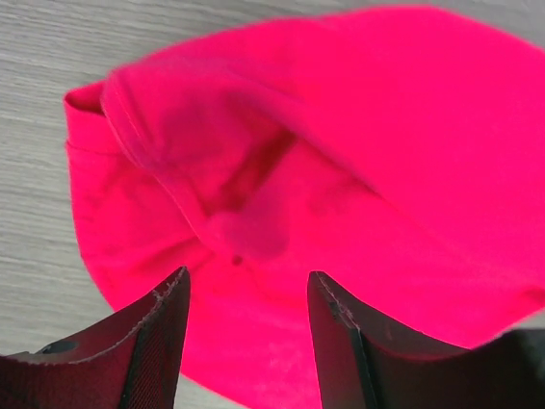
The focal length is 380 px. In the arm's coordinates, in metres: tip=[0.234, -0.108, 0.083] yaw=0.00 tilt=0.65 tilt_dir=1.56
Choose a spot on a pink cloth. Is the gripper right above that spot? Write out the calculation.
Pink cloth: at (379, 148)
Spot straight below the gripper: (252, 237)
Error right in the picture ≈ 0.061 m
Error up in the picture ≈ 0.051 m
Picture right, in the arm's axes = (cos(yaw), sin(yaw)) = (cos(0.00), sin(0.00)) = (1.000, 0.000)
Picture up, in the arm's axes = (-sin(yaw), cos(yaw)) = (0.000, 1.000)
Move = error right × picture right + error up × picture up = 0.061 × (1.000, 0.000) + 0.051 × (0.000, 1.000) = (0.061, 0.051) m
New position = tip + move = (0.234, -0.108) + (0.061, 0.051) = (0.295, -0.057) m
Length of the move = √(0.061² + 0.051²) = 0.080 m
Lined up (within 0.02 m)? 0.080 ≥ 0.02, so no
